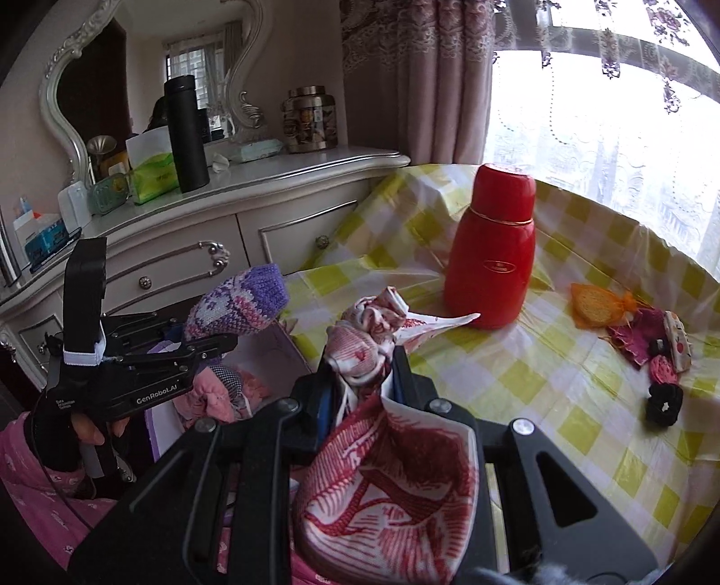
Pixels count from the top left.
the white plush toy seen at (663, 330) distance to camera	no white plush toy in this image
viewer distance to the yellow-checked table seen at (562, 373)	30cm
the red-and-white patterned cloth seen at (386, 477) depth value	7cm
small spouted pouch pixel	no small spouted pouch in this image
